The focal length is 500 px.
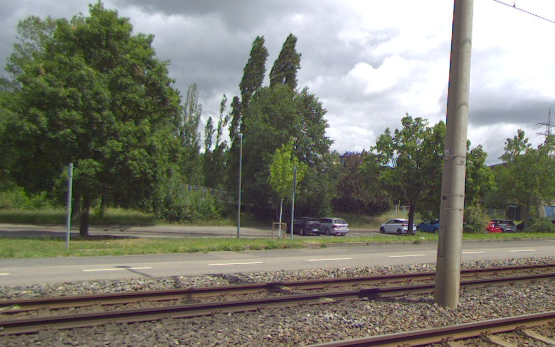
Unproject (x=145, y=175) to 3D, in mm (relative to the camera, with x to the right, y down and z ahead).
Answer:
(-6471, 132, 25914)

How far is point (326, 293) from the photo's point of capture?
7.46 metres

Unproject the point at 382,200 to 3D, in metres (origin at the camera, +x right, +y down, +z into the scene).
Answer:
(11.37, 2.76, 52.82)

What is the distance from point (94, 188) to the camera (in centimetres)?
2412

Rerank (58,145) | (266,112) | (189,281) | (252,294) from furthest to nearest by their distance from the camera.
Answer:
(266,112), (58,145), (189,281), (252,294)

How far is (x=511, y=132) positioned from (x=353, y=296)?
180 ft

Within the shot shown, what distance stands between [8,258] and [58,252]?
189cm

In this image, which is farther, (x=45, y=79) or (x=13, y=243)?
(x=45, y=79)

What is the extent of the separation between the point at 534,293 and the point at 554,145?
51.8 metres

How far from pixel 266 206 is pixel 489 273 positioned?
128ft

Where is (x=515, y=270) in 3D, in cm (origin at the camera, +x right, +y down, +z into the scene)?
(556, 216, 1102)

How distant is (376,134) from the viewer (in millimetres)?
32186

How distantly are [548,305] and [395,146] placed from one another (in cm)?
2656

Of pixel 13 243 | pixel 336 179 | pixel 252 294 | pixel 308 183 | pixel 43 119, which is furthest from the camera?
pixel 336 179

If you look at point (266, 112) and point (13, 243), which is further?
point (266, 112)

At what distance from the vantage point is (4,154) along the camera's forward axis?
2352cm

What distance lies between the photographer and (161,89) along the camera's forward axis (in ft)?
87.7

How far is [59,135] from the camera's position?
75.7 ft

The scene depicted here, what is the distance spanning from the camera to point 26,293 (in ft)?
25.6

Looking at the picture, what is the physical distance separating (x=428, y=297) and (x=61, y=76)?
21.2 m

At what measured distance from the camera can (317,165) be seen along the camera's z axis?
47577 millimetres

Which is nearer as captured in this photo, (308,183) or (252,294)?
(252,294)

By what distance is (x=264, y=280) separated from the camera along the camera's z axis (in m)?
8.75
